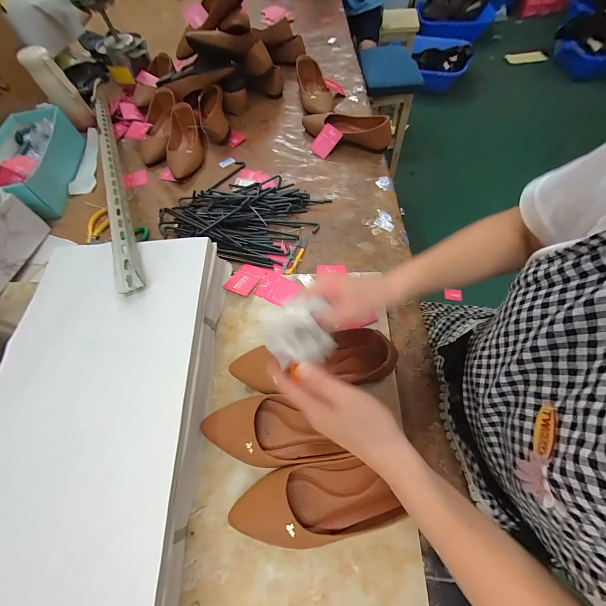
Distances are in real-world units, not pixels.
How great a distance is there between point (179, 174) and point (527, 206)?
713 mm

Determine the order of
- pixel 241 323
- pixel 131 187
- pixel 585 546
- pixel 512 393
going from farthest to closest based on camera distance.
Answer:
1. pixel 131 187
2. pixel 241 323
3. pixel 512 393
4. pixel 585 546

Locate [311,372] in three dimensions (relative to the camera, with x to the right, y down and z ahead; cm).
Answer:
(0.9, 6.9, 26.0)

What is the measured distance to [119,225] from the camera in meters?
0.463

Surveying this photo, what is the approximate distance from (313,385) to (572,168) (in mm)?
331

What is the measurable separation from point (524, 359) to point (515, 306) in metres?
0.058

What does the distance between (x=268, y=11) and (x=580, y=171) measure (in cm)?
142.7

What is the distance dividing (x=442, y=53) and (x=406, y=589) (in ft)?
9.632

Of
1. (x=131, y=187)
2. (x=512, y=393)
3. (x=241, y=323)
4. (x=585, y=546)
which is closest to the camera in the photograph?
(x=585, y=546)

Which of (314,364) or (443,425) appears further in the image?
(443,425)

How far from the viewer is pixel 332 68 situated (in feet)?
2.827

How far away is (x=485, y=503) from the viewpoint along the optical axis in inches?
13.07

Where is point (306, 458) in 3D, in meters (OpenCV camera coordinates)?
(0.004, 0.204, 0.343)

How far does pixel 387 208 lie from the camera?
0.558 meters

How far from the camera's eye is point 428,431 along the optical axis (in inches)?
14.42

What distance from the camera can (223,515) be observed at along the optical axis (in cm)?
33.2

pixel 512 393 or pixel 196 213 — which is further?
pixel 196 213

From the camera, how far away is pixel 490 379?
0.266 metres

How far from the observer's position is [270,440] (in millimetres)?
361

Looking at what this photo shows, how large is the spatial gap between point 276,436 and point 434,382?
0.247 metres

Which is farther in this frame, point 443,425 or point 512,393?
point 443,425

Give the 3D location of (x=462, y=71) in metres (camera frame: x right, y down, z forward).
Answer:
(1.119, -1.629, 1.844)

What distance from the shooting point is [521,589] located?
19.7 centimetres
